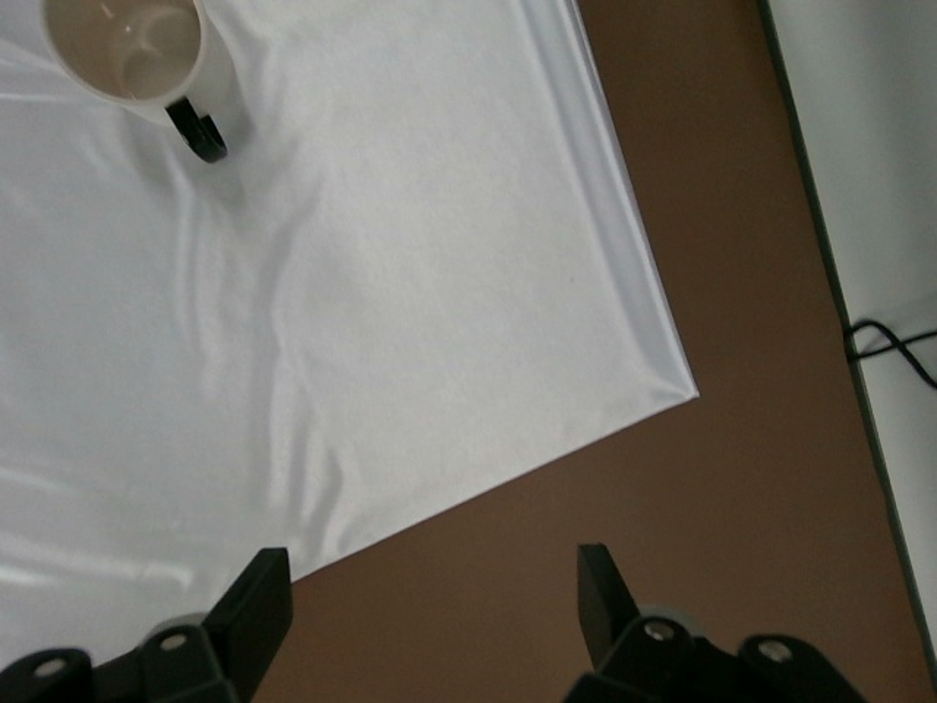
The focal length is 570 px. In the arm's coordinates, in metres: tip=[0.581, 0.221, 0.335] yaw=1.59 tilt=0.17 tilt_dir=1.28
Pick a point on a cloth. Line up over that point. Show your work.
Cloth: pixel (300, 343)
Where the gripper would land: (394, 359)
Gap right in the image ≈ -0.078 m
Gap up in the image ≈ 0.017 m
Image right, in the arm's axes = (cos(yaw), sin(yaw)) = (cos(1.59), sin(1.59)) = (-0.019, 1.000)
Image up, in the arm's axes = (-sin(yaw), cos(yaw)) = (-1.000, -0.019)
Move = gap right · image right + gap up · image up = -0.078 · (-0.019, 1.000) + 0.017 · (-1.000, -0.019) = (-0.016, -0.078) m
Target = tip + move = (0.581, 0.221) + (-0.016, -0.078) = (0.565, 0.143) m
Distance to move = √((-0.016)² + (-0.078)²) = 0.080 m
Lined up to begin with (within 0.02 m)? 0.080 ≥ 0.02, so no
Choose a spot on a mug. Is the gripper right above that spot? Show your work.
Mug: pixel (154, 57)
Where the gripper would land: (394, 359)
Gap right in the image ≈ -0.171 m
Gap up in the image ≈ 0.238 m
Image right, in the arm's axes = (cos(yaw), sin(yaw)) = (cos(1.59), sin(1.59)) = (-0.019, 1.000)
Image up, in the arm's axes = (-sin(yaw), cos(yaw)) = (-1.000, -0.019)
Move = gap right · image right + gap up · image up = -0.171 · (-0.019, 1.000) + 0.238 · (-1.000, -0.019) = (-0.235, -0.176) m
Target = tip + move = (0.581, 0.221) + (-0.235, -0.176) = (0.346, 0.045) m
Distance to move = √((-0.235)² + (-0.176)²) = 0.294 m
Lined up (within 0.02 m)? 0.294 ≥ 0.02, so no
